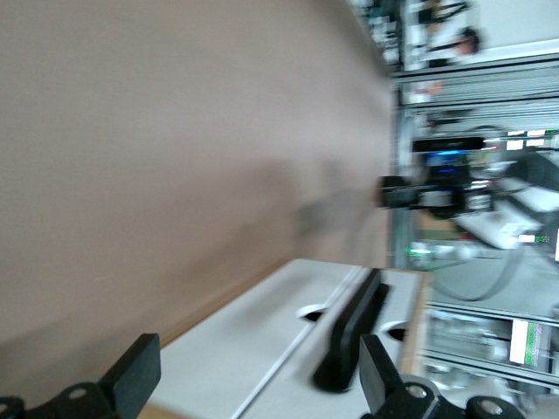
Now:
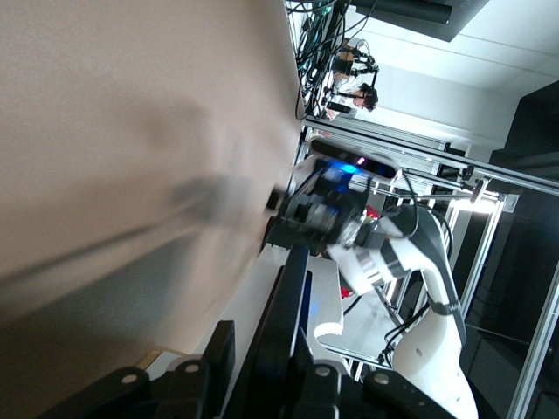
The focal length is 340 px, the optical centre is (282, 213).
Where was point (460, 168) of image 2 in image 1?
out of view
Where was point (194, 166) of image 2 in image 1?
[282, 105]
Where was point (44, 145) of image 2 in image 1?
[181, 72]
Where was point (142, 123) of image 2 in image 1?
[234, 65]
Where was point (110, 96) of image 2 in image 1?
[209, 44]
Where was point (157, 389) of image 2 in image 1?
on the gripper
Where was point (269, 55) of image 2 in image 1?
[328, 12]
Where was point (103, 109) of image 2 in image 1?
[207, 53]
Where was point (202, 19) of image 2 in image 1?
out of view
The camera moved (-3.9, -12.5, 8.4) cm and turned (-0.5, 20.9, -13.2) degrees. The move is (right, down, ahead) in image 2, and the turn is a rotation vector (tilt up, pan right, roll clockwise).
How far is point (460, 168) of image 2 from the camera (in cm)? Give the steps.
Same point in image 1: out of view, so can't triangulate
Estimated depth ~ 135.0 cm
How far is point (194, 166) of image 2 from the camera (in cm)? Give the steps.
Same point in image 1: (282, 105)
Lens distortion: small
Without the rotation = (282, 105) rotated by (0.5, -20.9, 13.2) degrees = (181, 84)
Parallax in y = 84 - 166 = -82 px
Pixels from centre = 84 - 213 = -129 px
Depth = (focal length * move down - pixels from centre * move ahead) / parallax = (340 * (-12.5) - (-129) * 8.4) / (-82) = (-4250 - (-1083.6)) / (-82) = -3166.4 / (-82) = 38.6 cm
